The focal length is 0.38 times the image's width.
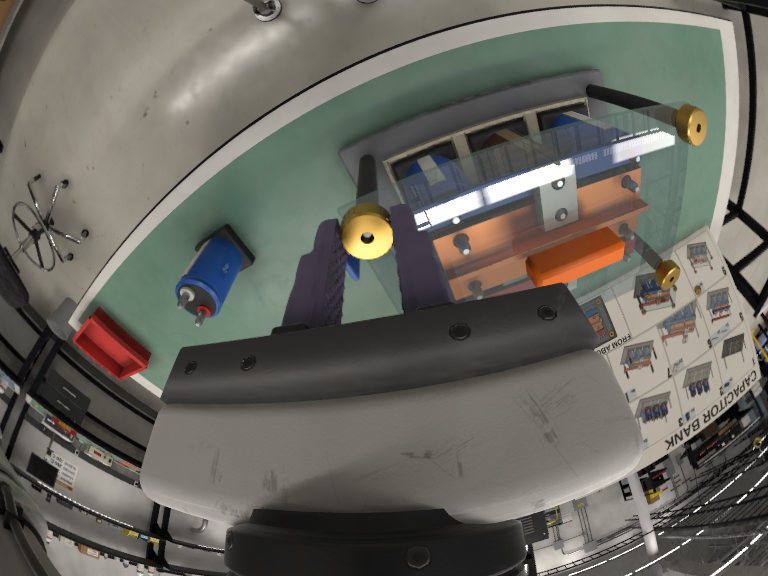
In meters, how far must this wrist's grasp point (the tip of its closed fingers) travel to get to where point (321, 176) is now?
0.138

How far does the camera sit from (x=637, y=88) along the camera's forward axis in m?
0.179

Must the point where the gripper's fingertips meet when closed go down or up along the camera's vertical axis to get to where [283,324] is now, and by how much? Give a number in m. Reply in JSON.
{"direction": "down", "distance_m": 0.043}

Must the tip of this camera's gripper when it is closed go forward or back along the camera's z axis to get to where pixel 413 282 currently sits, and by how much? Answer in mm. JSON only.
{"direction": "back", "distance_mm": 55}

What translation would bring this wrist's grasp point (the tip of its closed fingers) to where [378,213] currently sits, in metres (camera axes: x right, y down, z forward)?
(0.006, -0.004, -0.015)

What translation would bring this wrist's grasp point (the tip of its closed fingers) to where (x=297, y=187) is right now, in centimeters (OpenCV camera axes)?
(-7.4, -6.5, 11.1)

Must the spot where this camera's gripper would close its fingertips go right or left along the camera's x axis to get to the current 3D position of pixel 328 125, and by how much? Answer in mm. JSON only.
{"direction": "left", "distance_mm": 39}

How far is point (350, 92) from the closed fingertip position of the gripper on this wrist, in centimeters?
14.5

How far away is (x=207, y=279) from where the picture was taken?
0.232m

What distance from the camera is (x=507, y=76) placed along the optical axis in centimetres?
19.5

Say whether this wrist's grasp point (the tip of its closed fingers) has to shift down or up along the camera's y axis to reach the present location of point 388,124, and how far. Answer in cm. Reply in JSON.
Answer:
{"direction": "up", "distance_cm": 11.0}

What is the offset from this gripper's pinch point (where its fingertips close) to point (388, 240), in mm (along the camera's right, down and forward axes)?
(11, 8, -7)

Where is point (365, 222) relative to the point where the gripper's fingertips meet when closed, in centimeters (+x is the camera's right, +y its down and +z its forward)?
(0.0, 0.0, -1.4)

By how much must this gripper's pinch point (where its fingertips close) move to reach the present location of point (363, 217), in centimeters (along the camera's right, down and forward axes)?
(-0.1, -0.2, -1.6)

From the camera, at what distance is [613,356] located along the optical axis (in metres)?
0.332

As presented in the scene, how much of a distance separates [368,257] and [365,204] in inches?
1.05

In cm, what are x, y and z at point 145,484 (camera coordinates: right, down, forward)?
(-5.5, 4.6, 4.1)

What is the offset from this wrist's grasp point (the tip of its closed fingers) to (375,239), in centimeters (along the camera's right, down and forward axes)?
(0.4, 0.7, -0.8)

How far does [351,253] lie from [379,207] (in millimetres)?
27

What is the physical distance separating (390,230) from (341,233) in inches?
0.93
